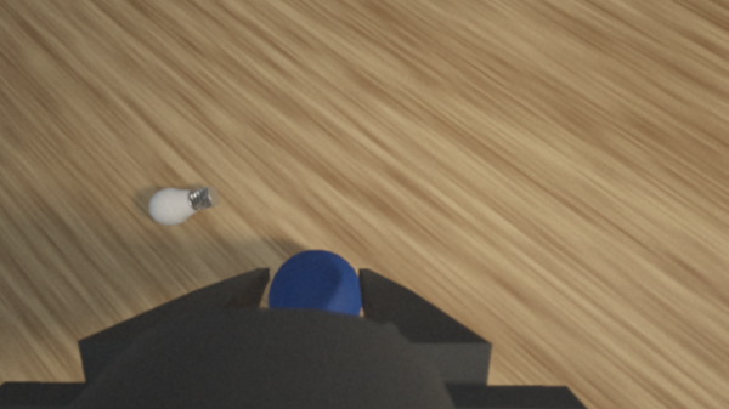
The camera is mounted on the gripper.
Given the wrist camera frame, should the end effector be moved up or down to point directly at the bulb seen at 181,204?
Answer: up
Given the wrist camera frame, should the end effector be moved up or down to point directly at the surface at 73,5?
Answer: up
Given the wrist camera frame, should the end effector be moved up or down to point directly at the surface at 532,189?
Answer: up
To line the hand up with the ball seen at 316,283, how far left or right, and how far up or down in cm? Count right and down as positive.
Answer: [+0.1, +0.5]
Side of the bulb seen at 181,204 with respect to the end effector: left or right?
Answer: left
